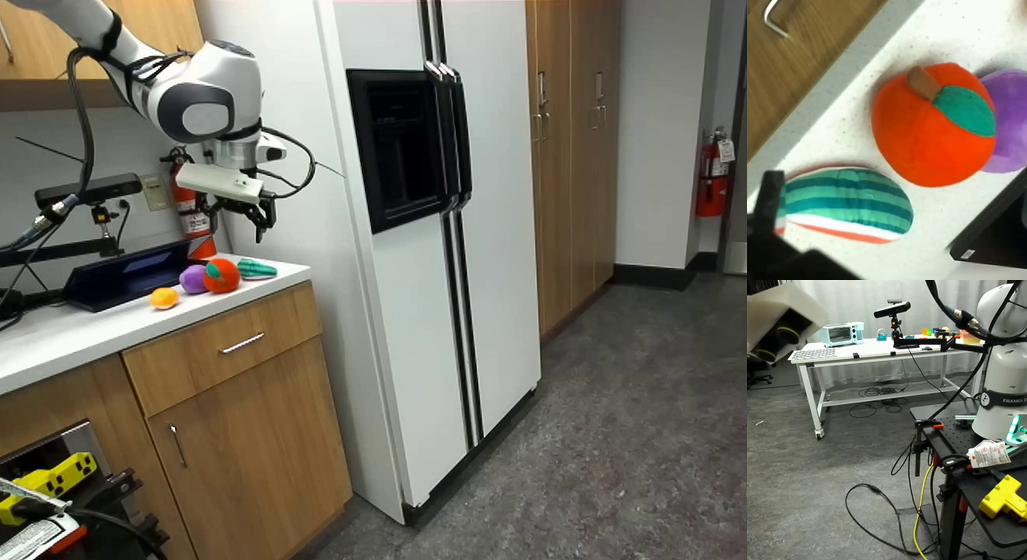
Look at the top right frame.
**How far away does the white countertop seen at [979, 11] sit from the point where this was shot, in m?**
0.308 metres

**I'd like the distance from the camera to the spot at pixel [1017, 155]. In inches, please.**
13.1 inches

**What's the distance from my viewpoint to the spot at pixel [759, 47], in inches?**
15.8 inches

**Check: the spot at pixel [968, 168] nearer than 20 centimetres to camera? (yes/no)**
No

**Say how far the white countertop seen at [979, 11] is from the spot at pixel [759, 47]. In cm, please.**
20.3 centimetres

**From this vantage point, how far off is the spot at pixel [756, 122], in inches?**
14.4 inches

